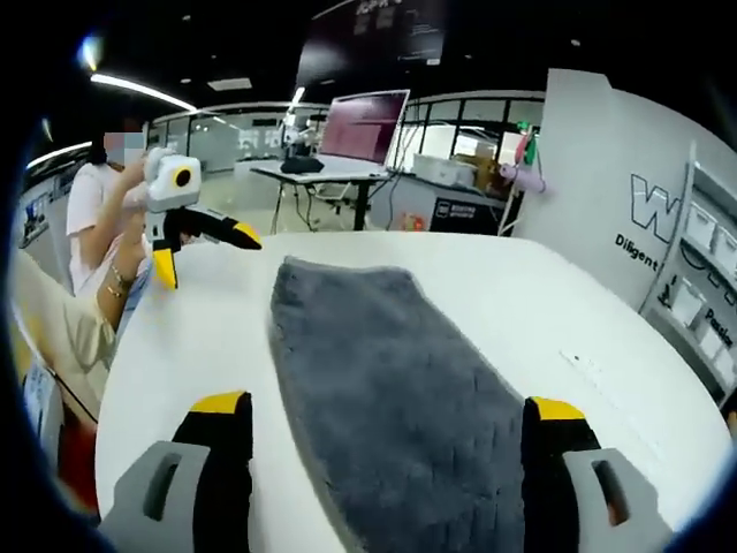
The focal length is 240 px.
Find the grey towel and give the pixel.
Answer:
(393, 391)

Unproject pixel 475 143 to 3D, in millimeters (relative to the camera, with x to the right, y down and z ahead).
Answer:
(1490, -2321, 3218)

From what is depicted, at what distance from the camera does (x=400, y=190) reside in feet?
7.435

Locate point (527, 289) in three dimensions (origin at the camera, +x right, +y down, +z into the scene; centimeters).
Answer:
(30.1, 0.3, 44.0)

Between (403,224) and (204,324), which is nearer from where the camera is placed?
(204,324)

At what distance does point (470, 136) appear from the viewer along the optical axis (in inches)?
127.93

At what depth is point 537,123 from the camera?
2.197 metres

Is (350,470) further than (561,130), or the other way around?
(561,130)

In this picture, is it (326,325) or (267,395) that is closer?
(267,395)

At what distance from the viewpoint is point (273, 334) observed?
0.774ft

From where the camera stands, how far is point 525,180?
1.673m

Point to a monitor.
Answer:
(362, 127)

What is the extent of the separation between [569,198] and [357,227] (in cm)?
217.3

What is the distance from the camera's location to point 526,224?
214.7 cm

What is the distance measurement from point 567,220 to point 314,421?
255.7 centimetres

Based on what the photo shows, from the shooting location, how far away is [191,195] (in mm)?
225

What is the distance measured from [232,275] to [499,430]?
37.8 cm

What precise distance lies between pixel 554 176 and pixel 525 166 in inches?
15.94

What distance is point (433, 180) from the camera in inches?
75.82
